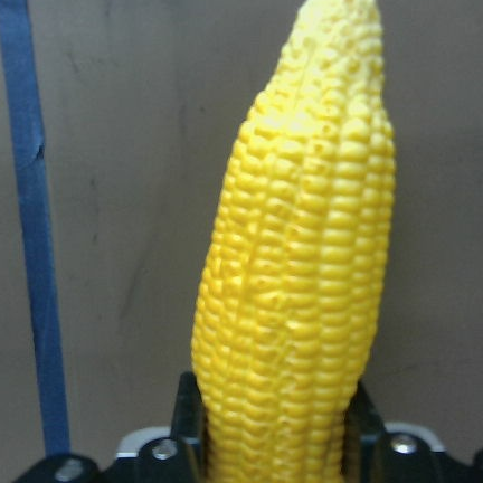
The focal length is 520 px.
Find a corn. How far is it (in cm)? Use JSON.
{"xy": [292, 286], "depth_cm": 11.4}
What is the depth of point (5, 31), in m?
0.152
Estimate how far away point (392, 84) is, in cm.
14.1
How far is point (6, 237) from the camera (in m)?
0.167
